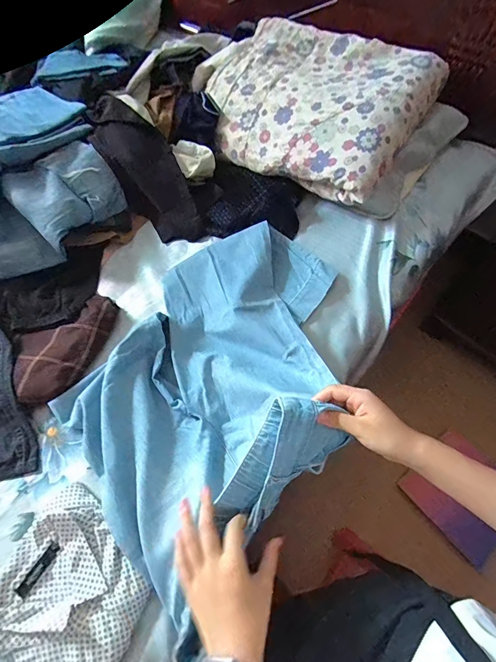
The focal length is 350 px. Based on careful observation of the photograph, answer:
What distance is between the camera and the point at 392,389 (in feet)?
4.826

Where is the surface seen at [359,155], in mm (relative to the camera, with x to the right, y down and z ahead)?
(228, -359, 715)

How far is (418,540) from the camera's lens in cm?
100.8

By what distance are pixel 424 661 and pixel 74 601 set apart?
16.34 inches

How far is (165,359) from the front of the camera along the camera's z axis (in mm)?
640

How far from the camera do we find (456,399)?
1342mm

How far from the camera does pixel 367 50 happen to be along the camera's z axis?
0.834 meters

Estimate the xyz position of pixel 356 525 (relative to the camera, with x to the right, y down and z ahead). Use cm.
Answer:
(33.4, 60.0, 108.0)

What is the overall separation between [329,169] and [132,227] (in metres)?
0.459

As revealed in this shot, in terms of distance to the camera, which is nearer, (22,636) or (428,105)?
(22,636)

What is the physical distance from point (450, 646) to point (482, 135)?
105.4 cm

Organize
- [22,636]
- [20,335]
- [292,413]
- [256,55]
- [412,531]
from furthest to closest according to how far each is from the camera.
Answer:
[412,531] > [256,55] > [20,335] > [22,636] > [292,413]

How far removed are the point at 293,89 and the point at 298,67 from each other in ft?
0.364

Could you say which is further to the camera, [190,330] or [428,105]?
[428,105]

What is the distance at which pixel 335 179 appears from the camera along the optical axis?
738 millimetres

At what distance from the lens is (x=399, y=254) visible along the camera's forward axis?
755 millimetres

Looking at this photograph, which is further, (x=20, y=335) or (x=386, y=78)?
(x=386, y=78)

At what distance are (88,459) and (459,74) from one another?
3.886 feet

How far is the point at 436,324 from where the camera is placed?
1.177 m

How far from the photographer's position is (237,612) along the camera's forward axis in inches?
13.29

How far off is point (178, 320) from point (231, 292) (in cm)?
11.5

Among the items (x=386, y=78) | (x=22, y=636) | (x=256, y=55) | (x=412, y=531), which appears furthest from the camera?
(x=412, y=531)

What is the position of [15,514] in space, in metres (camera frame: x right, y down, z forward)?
(-0.354, 0.279, 0.531)
